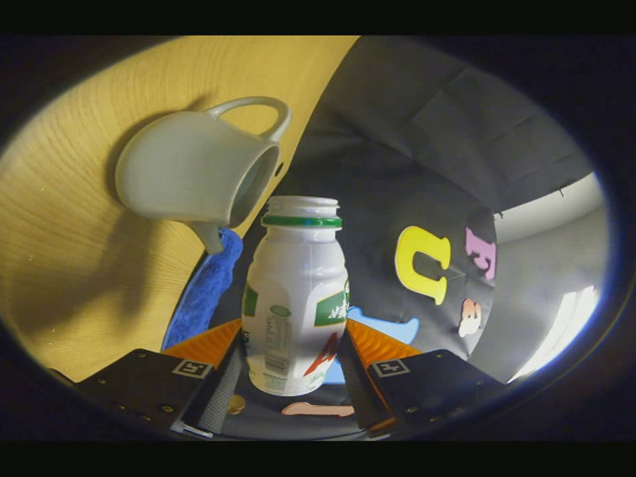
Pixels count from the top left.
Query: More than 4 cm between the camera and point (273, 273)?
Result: yes
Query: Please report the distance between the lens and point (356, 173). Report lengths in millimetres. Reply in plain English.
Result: Point (356, 173) appears at a camera distance of 603 mm.
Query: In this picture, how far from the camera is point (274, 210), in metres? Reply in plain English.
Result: The z-distance from the camera to point (274, 210) is 0.096 m.
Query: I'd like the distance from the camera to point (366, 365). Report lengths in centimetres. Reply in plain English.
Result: Measured from the camera, point (366, 365) is 7.4 cm away.
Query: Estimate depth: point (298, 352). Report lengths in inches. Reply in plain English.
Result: The camera is separated from point (298, 352) by 3.6 in.
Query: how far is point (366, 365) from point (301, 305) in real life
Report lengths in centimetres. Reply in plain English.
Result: The vector from point (301, 305) to point (366, 365) has a length of 4.8 cm.
